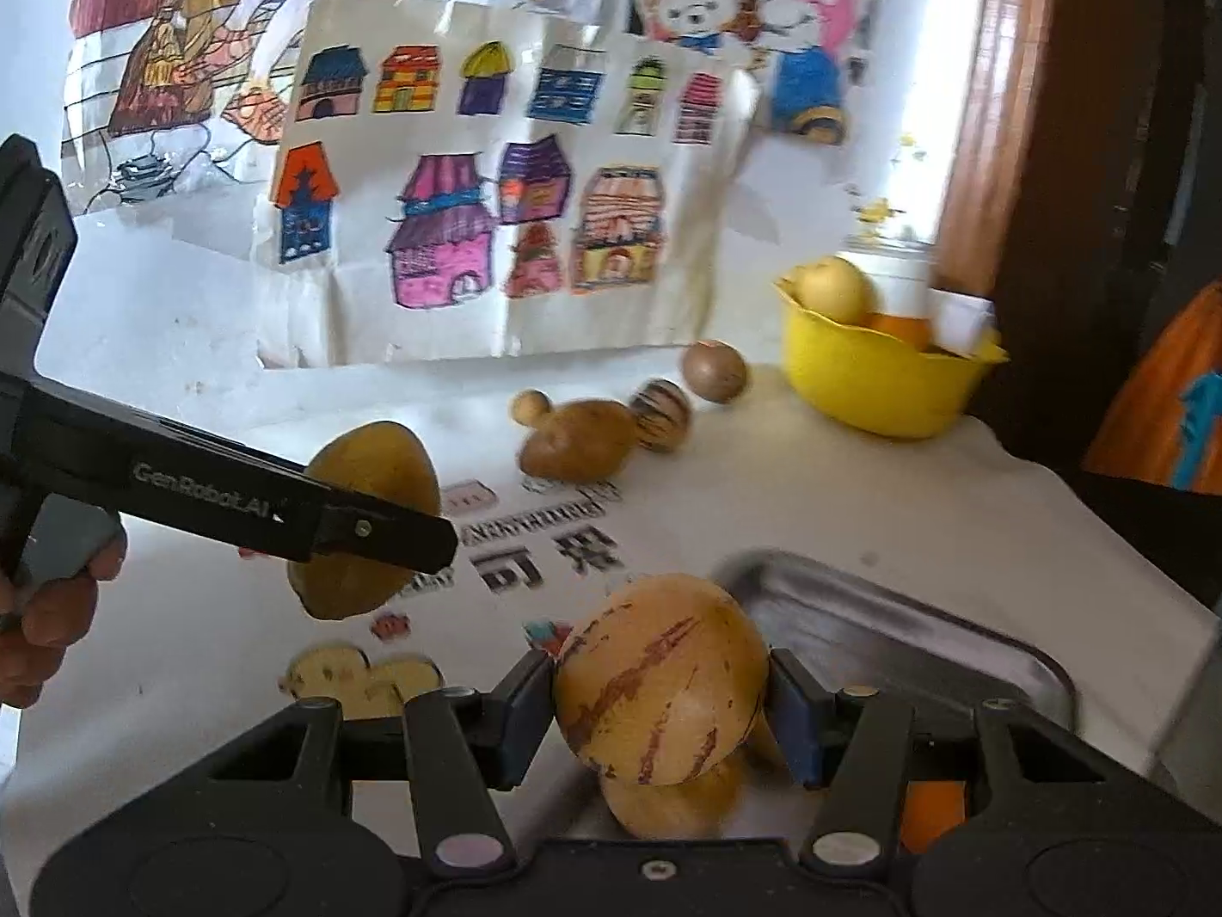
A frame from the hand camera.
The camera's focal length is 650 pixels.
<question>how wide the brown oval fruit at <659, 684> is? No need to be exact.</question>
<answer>Close to 0.05 m.</answer>
